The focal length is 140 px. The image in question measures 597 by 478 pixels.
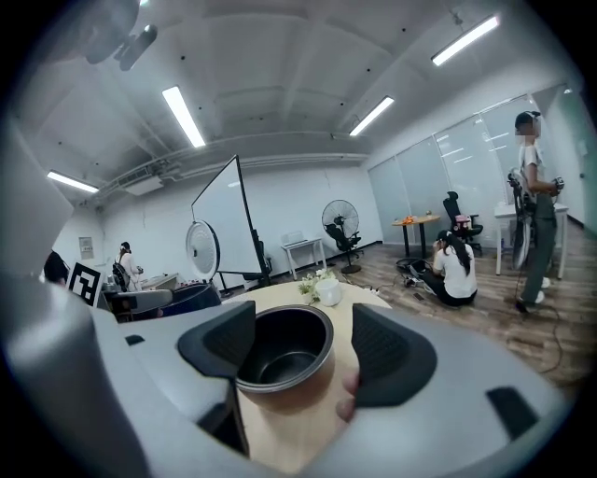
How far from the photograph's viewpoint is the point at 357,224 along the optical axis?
258.9 cm

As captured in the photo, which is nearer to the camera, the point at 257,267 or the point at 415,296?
the point at 257,267

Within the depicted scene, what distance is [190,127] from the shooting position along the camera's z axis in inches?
52.54

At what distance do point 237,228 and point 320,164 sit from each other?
3504mm

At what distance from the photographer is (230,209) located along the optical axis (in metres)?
1.01

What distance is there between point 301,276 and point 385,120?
14.763ft

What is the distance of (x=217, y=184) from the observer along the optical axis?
1.07 meters

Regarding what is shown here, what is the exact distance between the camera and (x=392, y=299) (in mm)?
1453

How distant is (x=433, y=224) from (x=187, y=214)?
18.620ft

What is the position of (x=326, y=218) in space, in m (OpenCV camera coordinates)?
(0.455, -0.340, 2.796)

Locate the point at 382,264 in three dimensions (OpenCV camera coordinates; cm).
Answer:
(154.8, 57.0, 253.7)

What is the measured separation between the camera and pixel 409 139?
2.42 m

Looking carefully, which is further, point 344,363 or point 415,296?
point 415,296

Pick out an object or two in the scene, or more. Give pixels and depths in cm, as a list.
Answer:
- pot [285, 351]: 32.3 cm

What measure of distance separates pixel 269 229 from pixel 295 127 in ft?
9.21

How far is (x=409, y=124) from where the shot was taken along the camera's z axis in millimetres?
2260

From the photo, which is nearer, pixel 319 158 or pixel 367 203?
pixel 319 158

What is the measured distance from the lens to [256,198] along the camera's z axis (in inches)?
126.54
